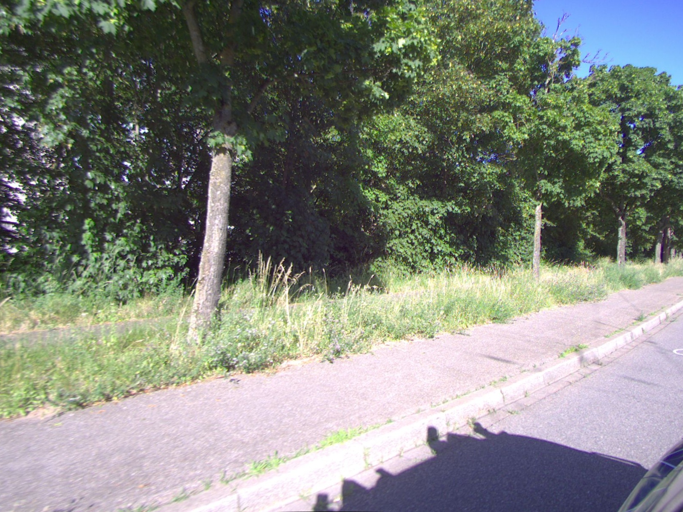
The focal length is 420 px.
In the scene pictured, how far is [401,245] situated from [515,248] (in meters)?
10.1

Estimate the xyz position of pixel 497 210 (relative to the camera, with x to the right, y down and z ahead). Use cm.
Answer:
(560, -155, 1529)

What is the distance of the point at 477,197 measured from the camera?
1873 cm

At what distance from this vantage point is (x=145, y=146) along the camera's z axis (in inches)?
373

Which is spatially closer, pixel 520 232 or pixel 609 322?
pixel 609 322

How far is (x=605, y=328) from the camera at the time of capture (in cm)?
789

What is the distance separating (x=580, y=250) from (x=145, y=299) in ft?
101

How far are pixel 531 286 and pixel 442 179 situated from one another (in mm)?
8129

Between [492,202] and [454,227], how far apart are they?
1841mm

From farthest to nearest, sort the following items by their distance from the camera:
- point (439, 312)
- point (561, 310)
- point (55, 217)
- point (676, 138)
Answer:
point (676, 138) > point (561, 310) > point (55, 217) > point (439, 312)

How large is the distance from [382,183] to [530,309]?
7.77 metres

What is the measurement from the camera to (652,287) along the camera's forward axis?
17.0 m

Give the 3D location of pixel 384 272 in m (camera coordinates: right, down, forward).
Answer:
(1.54, 0.57, 15.15)

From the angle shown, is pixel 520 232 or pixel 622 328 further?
pixel 520 232

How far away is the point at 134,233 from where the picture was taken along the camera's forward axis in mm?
8257

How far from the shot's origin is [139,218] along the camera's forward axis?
9366mm

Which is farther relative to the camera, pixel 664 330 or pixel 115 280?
pixel 664 330

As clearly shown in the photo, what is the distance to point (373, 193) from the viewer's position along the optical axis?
13372 millimetres

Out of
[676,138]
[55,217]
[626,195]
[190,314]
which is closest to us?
[190,314]

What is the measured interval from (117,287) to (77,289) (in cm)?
78

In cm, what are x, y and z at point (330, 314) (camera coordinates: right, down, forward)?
(-18, 92, 697)

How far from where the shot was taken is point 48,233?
8.00 metres

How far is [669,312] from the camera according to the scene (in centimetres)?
1037
